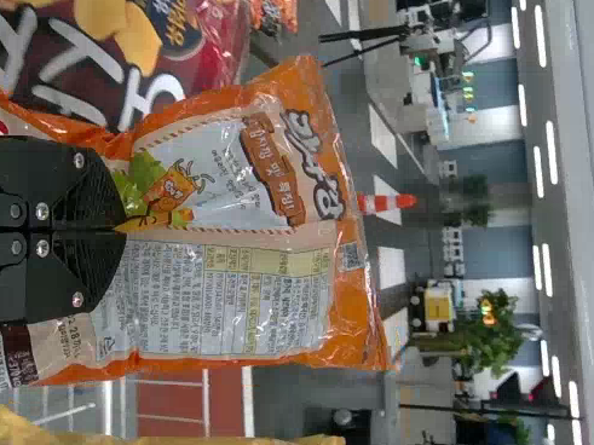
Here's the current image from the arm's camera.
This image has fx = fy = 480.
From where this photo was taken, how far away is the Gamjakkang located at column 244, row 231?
19.2 centimetres
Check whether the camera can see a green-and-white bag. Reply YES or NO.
NO
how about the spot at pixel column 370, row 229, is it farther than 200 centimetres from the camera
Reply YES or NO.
YES
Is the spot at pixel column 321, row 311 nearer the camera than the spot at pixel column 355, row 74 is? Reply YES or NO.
YES
